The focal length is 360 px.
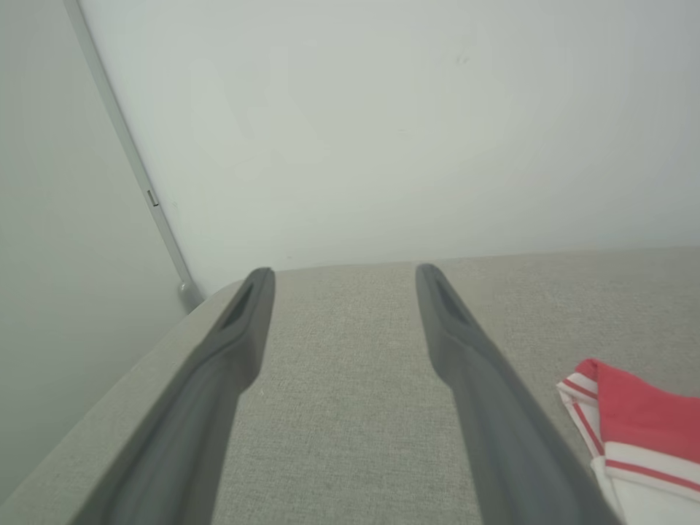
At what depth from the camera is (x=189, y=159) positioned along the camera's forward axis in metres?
0.76

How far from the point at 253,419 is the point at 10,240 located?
1.835 feet

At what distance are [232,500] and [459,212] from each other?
558 millimetres

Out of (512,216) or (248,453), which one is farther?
(512,216)

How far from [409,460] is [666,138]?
614mm

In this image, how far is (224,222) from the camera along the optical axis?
0.81 metres

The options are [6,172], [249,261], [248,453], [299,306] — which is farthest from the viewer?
[249,261]

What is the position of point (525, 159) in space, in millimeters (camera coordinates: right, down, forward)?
(295, -174, 578)

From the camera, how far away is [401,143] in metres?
0.62

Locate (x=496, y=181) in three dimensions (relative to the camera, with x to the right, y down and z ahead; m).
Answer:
(0.256, -0.143, 0.607)

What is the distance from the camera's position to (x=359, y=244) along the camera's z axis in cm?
74.2

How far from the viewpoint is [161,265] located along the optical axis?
0.85 meters

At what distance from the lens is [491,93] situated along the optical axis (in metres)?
0.55

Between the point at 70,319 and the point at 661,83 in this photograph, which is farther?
the point at 70,319

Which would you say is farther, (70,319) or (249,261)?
(249,261)

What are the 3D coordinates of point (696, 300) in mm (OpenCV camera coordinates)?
(320, 36, 307)

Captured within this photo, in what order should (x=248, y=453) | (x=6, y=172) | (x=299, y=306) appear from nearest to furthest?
(x=248, y=453) < (x=299, y=306) < (x=6, y=172)

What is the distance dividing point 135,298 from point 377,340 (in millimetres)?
650

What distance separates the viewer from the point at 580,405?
0.24 meters

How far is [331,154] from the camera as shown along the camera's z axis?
26.28 inches

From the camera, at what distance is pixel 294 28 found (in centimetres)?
58.2

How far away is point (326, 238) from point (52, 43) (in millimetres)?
605

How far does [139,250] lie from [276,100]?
446 mm
